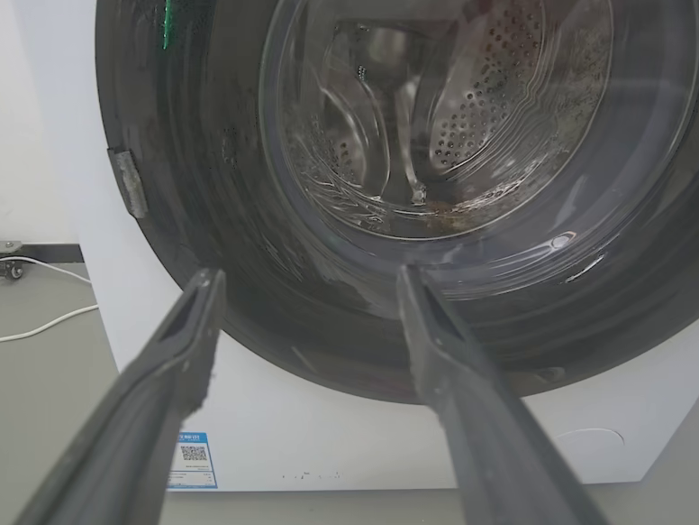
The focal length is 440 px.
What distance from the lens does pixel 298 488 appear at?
54.2 centimetres

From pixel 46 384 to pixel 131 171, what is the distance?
24.75 inches

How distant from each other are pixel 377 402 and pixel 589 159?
0.987ft

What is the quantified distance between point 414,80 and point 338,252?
0.151 meters

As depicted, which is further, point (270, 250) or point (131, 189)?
point (270, 250)

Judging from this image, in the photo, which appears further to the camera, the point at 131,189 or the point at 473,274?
the point at 473,274

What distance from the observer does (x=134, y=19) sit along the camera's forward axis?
9.41 inches

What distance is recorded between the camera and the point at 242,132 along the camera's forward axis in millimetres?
305

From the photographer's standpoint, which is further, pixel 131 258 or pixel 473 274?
pixel 473 274

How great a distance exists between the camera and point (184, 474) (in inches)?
20.19

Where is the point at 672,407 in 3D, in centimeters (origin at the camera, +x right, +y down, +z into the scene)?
(35.3, 15.9, 49.9)

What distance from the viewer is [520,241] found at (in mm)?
407

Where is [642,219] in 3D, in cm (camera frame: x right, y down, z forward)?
(22.5, -3.3, 35.0)

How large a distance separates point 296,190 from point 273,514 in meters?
0.421

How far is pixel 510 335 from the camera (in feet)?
1.272

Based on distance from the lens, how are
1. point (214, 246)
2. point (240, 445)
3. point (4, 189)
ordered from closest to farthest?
point (214, 246), point (240, 445), point (4, 189)

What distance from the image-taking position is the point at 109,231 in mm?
333

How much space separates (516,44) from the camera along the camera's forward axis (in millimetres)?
335

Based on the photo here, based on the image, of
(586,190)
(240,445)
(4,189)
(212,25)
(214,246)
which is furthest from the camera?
(4,189)

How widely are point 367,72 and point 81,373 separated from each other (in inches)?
28.03

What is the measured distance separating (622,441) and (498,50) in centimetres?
46.2

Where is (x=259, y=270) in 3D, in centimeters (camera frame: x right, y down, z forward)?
(-7.0, 0.6, 33.6)

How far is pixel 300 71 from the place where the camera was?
0.310 meters
